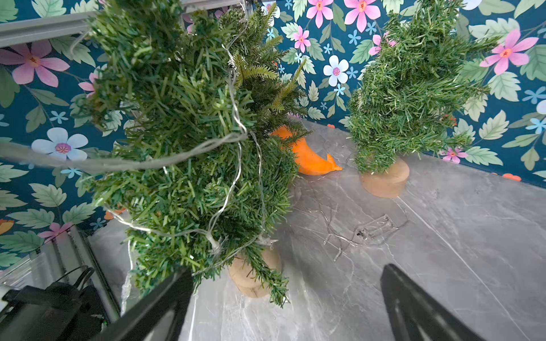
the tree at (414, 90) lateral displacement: Right 7.5 inches.
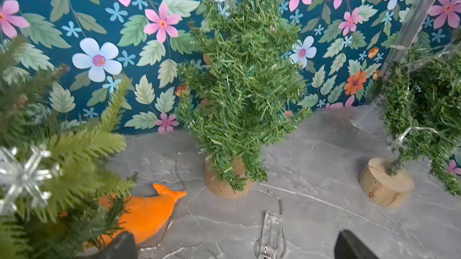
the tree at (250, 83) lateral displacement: Right 0.5 inches.
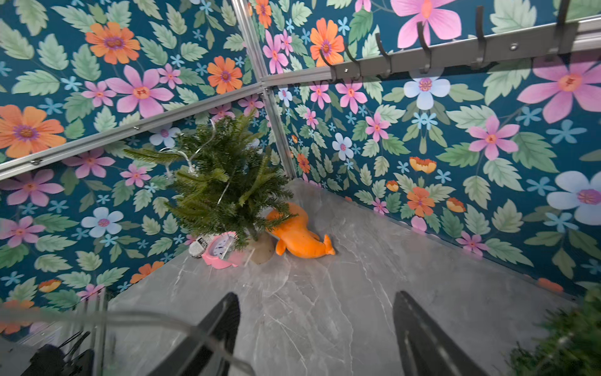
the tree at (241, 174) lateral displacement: Left 6.3 inches.
